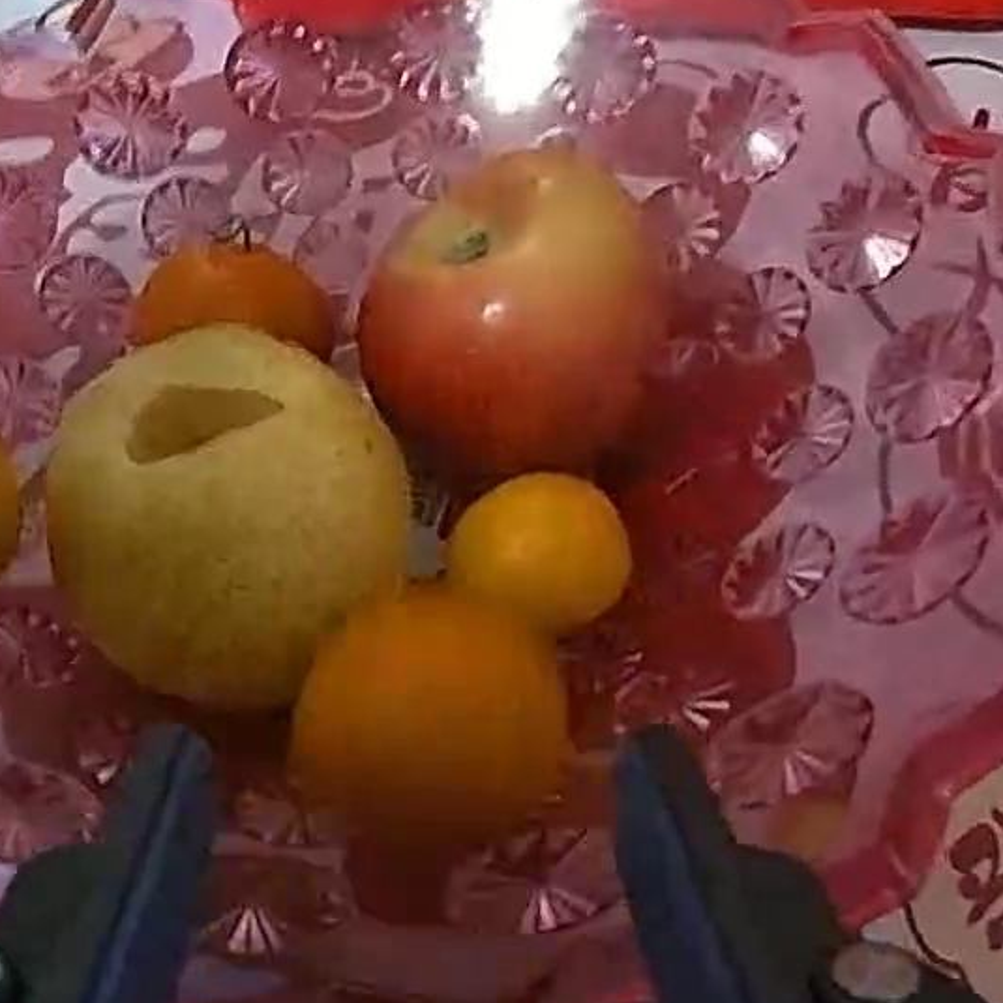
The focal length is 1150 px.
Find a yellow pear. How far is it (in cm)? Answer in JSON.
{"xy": [224, 495], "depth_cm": 18.3}
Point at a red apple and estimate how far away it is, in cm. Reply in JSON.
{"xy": [516, 310], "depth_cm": 21.2}
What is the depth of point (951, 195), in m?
0.213
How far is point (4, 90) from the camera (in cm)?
26.7
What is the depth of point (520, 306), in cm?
21.2
